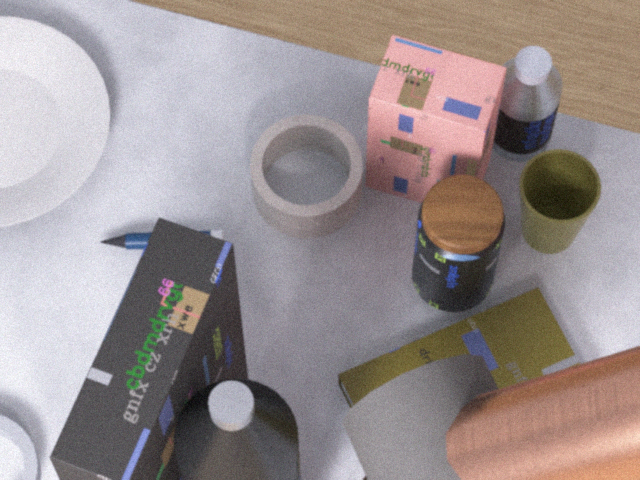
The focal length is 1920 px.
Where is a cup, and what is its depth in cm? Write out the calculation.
Location: (556, 197)
Edges: (520, 201), (597, 201)
Size in pixels = 597 - 520 = 77 px
Physical size ≈ 6.5 cm
Distance = focal length · physical size / size in pixels = 1920 · 6.5 / 77 = 162.1 cm
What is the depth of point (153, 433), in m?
1.300
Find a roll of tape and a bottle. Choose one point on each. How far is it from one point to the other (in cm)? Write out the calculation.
Roll of tape: pixel (308, 139), depth ≈ 167.7 cm
Bottle: pixel (237, 434), depth ≈ 129.1 cm
Difference across the image ≈ 22.4 cm
Depth difference = 167.7 - 129.1 = 38.6 cm
Total distance = √(difference across the image² + depth difference²) = √(22.4² + 38.6²) = 44.6 cm
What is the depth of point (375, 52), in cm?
249.0
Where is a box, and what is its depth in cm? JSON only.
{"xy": [430, 118], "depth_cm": 152.4}
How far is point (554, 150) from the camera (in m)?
1.596
